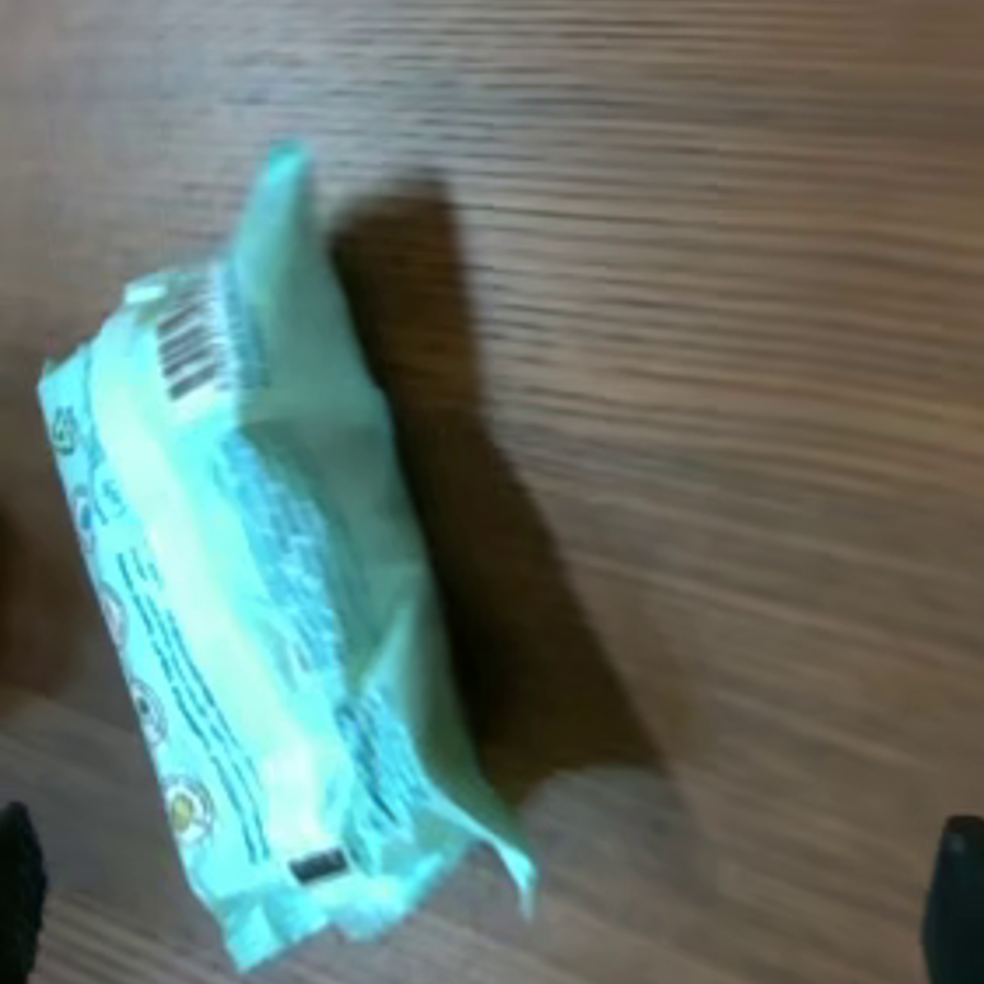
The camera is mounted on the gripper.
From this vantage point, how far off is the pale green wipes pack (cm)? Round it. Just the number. 18
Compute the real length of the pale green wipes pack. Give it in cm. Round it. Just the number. 12
